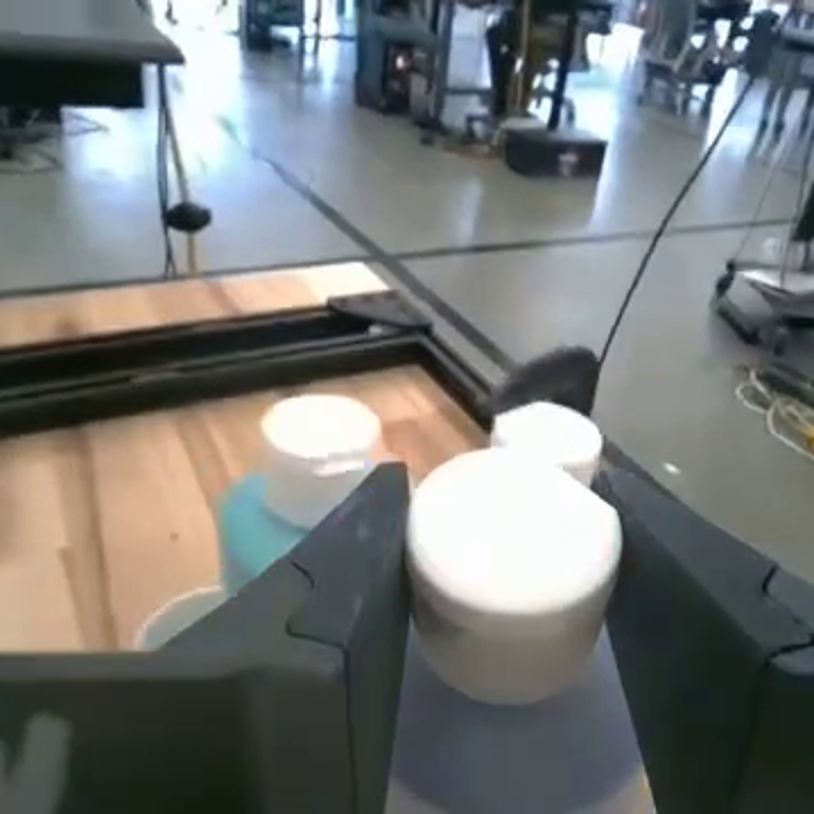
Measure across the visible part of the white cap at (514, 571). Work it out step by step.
True size ≈ 3.2 cm
Endpoints: (514, 451), (514, 704)
Size in the image = 704 − 451 = 253 px
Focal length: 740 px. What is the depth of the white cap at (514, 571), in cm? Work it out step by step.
Depth = focal length × true size / size in the image = 740 × 3.2 / 253 = 9.4 cm
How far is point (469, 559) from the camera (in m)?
0.085
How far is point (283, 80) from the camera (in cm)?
519.2
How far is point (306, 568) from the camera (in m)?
0.071
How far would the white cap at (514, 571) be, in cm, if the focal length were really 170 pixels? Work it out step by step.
Depth = focal length × true size / size in the image = 170 × 3.2 / 253 = 2.2 cm
